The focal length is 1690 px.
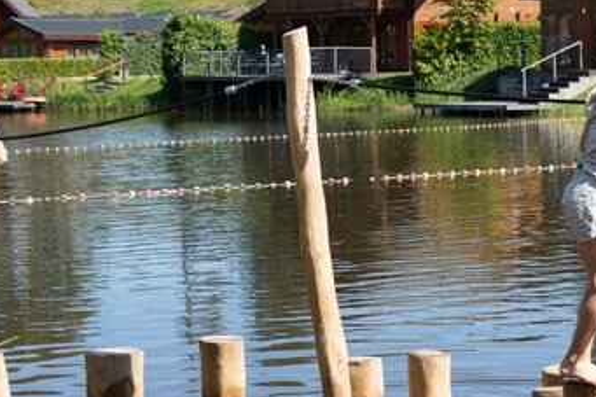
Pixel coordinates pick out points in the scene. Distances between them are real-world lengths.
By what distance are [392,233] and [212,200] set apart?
606 centimetres

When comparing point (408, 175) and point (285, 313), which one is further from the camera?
point (408, 175)

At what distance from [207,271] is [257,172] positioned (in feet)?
50.4

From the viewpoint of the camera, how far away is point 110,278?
19.3 m

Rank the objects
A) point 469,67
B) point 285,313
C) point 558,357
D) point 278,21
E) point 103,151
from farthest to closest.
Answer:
1. point 278,21
2. point 469,67
3. point 103,151
4. point 285,313
5. point 558,357

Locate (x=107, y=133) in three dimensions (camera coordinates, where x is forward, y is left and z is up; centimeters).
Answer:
(5316, 593, 201)

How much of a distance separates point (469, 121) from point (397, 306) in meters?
35.5

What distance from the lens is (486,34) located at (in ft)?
214

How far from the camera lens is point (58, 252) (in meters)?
21.9

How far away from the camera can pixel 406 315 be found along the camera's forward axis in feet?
52.7

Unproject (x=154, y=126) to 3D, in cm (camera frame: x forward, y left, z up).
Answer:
(5761, 484, 242)

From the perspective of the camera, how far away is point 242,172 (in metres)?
35.1

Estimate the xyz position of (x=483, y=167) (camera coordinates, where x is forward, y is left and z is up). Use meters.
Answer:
(33.80, -3.72, 0.64)

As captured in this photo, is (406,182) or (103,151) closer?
(406,182)

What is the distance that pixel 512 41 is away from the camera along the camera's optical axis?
6447 cm

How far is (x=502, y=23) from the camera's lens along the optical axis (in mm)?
65324

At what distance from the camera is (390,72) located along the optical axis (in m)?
72.5

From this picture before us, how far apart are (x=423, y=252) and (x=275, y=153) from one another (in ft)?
67.2

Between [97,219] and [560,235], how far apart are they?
24.8ft

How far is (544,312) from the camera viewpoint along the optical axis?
52.2ft

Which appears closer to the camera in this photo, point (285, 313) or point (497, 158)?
point (285, 313)

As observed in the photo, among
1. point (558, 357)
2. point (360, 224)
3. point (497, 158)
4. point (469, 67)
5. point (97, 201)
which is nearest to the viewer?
point (558, 357)

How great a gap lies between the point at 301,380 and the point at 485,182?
56.5ft
